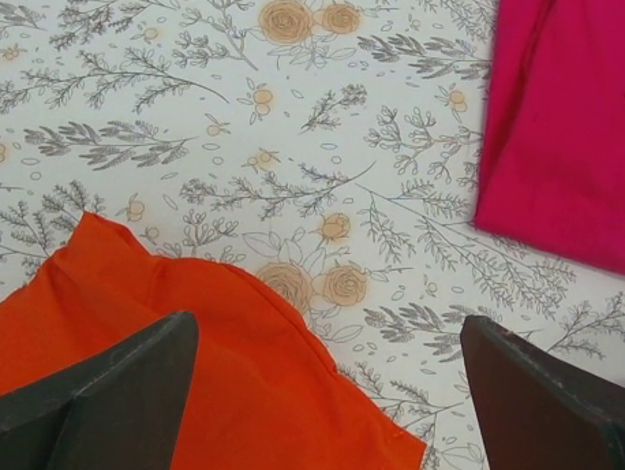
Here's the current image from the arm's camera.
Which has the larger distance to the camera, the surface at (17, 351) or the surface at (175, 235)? the surface at (175, 235)
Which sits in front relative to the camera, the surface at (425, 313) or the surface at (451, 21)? the surface at (425, 313)
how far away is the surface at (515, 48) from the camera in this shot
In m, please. 0.384m
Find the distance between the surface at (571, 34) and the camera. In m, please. 0.377m
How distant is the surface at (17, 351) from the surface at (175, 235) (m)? 0.111m
